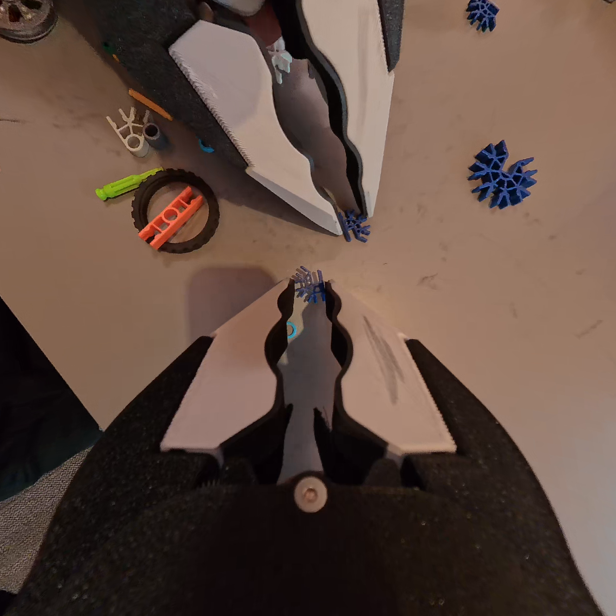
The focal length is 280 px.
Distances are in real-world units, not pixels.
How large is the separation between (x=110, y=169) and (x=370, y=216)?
0.147 m

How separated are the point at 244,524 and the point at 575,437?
0.215 m

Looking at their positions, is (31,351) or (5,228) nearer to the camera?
(5,228)

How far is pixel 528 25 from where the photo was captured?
0.173 metres

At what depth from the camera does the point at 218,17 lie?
0.092 metres

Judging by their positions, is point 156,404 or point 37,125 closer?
point 156,404

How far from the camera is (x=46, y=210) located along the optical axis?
0.159m

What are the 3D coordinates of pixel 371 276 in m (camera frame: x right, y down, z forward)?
(0.038, -0.018, 0.166)

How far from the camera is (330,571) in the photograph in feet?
0.136

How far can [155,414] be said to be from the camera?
0.228 feet

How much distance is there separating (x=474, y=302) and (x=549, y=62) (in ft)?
0.505

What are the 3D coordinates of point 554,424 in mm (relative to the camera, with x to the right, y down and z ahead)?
(149, 71, 167)

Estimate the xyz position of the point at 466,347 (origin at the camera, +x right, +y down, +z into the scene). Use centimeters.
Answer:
(9.5, 2.4, 16.7)

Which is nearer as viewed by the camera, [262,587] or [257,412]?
[262,587]

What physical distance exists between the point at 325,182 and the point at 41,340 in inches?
7.07

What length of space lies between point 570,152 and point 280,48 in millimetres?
184

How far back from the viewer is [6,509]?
2.742ft

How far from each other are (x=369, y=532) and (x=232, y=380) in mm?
49

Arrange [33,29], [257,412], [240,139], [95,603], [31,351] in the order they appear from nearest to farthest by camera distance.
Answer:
[95,603] < [257,412] < [240,139] < [33,29] < [31,351]

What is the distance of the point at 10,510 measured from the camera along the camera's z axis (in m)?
0.836

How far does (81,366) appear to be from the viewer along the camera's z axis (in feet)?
0.515

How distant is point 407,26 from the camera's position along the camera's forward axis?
0.170m

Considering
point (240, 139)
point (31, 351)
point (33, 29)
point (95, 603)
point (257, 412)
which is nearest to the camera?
point (95, 603)
